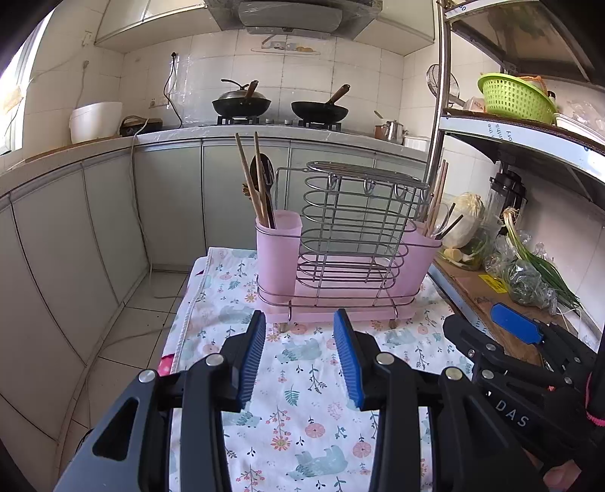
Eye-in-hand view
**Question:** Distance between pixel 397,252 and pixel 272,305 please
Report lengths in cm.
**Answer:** 20.5 centimetres.

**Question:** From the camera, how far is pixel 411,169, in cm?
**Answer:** 102.9 centimetres.

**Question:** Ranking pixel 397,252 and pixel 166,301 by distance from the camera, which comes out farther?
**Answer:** Pixel 166,301.

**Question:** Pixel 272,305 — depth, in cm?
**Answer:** 34.1 centimetres.

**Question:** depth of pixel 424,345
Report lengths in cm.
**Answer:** 32.9 centimetres.

